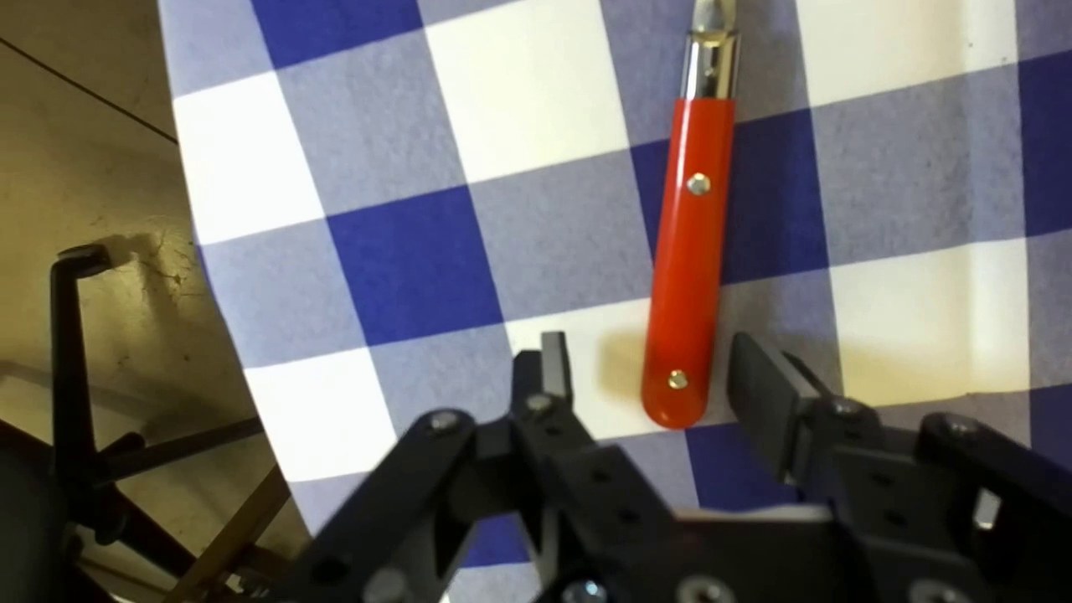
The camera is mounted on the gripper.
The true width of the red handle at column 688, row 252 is 1.7 centimetres.
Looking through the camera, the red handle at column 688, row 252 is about 15.6 centimetres away.
